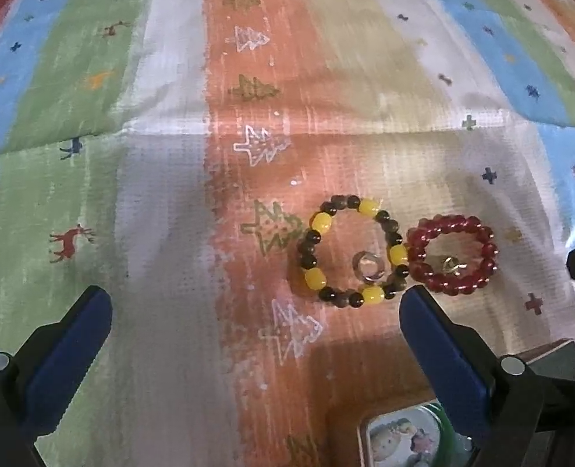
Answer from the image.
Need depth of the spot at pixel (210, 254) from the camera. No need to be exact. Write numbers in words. two hundred seventeen millimetres
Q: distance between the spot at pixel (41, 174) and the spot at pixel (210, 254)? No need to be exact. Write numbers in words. one hundred fifty-one millimetres
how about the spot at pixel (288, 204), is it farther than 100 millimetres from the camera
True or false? true
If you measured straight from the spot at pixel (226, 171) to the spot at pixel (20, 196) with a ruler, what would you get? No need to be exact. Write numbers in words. one hundred sixty-two millimetres
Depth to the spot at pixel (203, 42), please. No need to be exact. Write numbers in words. two hundred ninety-seven millimetres
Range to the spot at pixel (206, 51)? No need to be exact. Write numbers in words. two hundred ninety-three millimetres
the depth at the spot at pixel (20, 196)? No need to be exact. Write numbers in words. two hundred fifteen millimetres
